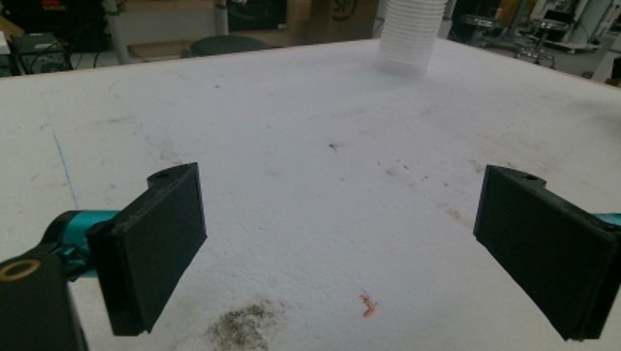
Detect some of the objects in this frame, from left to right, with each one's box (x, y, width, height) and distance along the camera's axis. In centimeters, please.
cardboard box: [129, 41, 64, 19], 176.8 cm
black stool: [190, 35, 79, 22], 118.6 cm
stacked clear plastic cups: [376, 0, 69, 76], 39.0 cm
black stool: [460, 15, 41, 32], 268.3 cm
black stool: [516, 19, 52, 50], 308.3 cm

